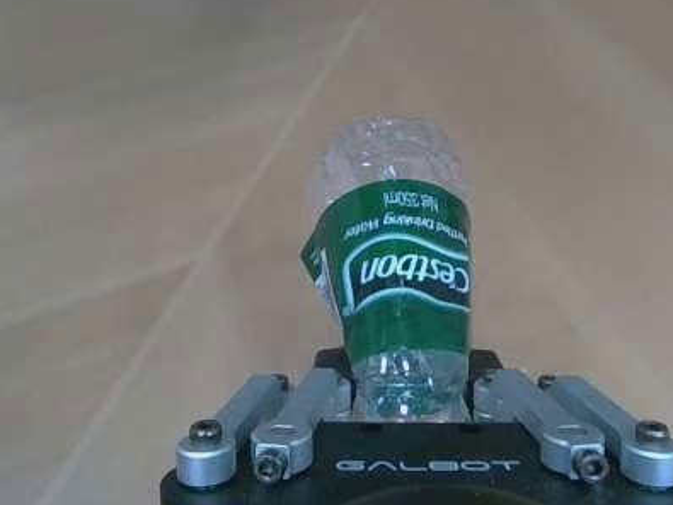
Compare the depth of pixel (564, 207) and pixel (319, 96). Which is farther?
pixel (319, 96)
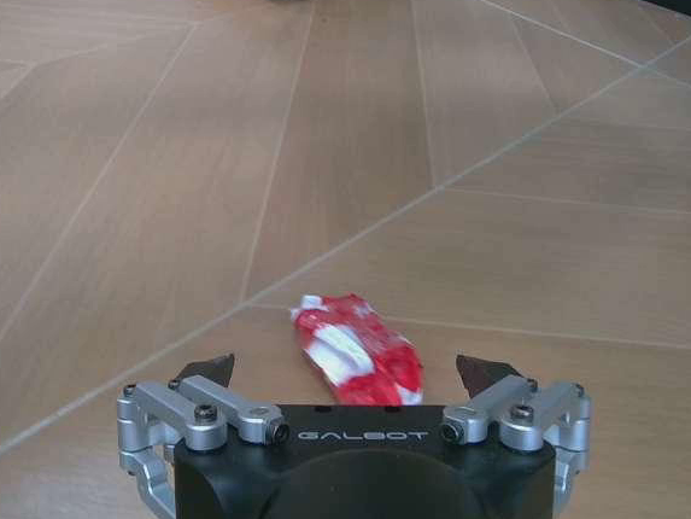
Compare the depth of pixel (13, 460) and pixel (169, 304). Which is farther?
pixel (169, 304)
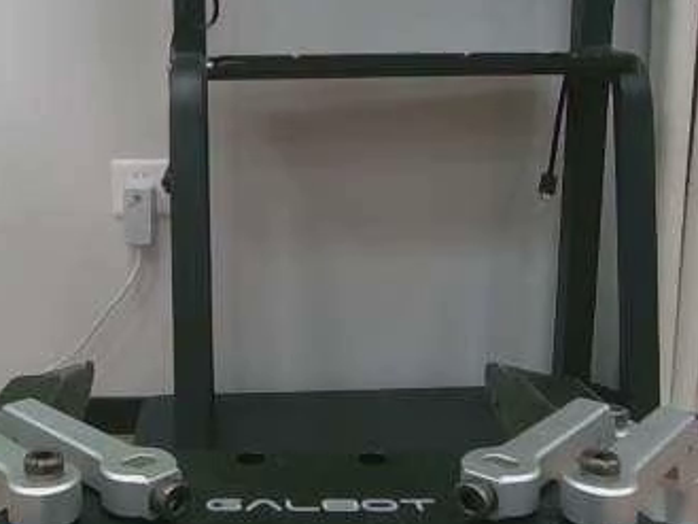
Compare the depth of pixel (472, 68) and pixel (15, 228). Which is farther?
pixel (15, 228)
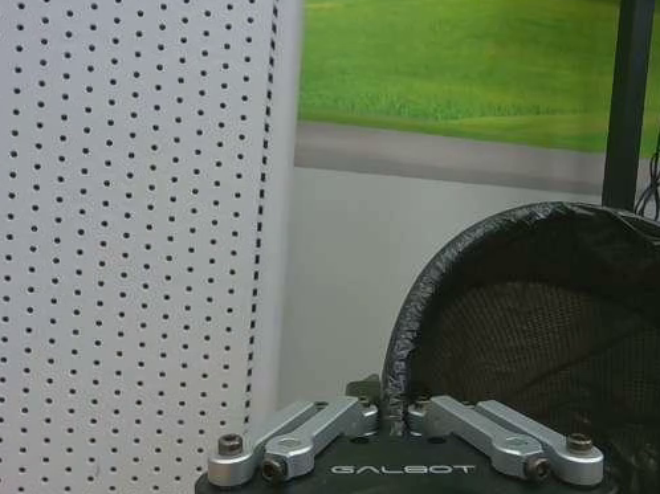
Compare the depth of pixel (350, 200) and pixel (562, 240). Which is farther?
pixel (350, 200)
